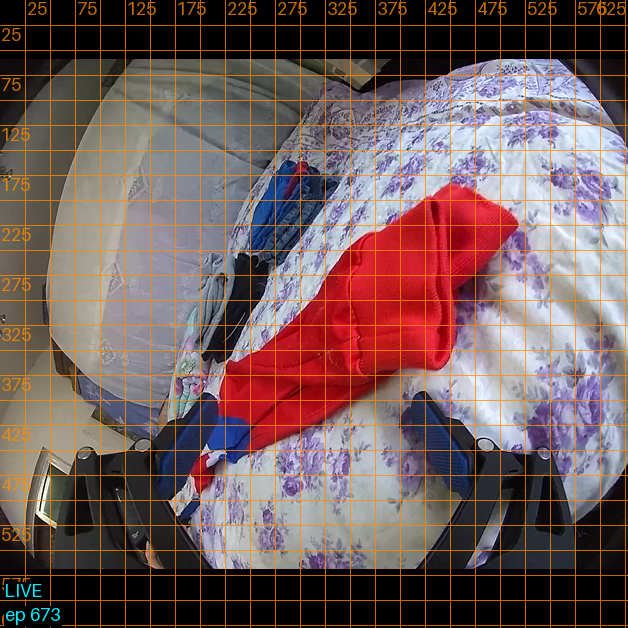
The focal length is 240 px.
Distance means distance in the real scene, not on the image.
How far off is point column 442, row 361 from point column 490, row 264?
about 6.5 cm
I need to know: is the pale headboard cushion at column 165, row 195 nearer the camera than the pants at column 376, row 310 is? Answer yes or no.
no
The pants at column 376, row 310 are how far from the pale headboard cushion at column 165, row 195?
about 98.9 cm
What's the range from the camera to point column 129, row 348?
about 100.6 cm
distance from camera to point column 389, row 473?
about 10.9 cm
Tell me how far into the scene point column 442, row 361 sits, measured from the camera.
about 7.9 cm
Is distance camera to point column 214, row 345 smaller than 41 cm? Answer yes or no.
no
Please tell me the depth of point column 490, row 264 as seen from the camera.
about 9.8 cm
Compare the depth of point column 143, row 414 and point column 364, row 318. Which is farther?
point column 143, row 414
